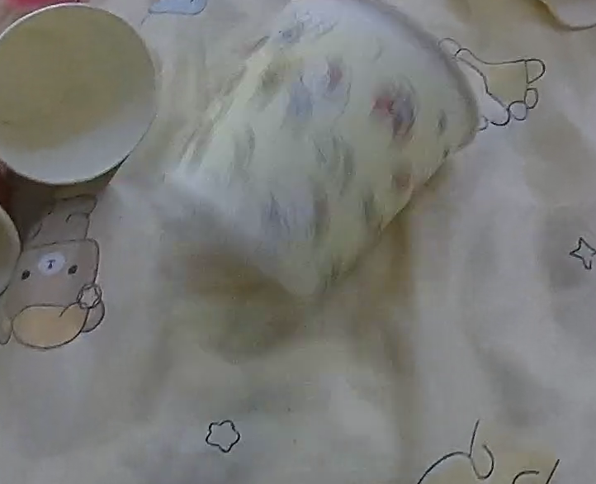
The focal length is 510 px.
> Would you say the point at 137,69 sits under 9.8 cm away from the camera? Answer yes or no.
no
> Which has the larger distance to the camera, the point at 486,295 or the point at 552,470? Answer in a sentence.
Seen from the camera, of the point at 486,295 and the point at 552,470 the further one is the point at 486,295.
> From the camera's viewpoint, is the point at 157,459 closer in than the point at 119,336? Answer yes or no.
yes
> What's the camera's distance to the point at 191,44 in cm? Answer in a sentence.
Looking through the camera, the point at 191,44 is about 21.8 cm away.
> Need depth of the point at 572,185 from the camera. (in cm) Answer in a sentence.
The z-distance from the camera to the point at 572,185 is 14.7 cm.
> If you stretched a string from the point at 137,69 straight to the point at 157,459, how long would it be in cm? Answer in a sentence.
The point at 137,69 and the point at 157,459 are 14.5 cm apart.
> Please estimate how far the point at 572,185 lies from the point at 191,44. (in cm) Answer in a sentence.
The straight-line distance between the point at 572,185 and the point at 191,44 is 16.6 cm.
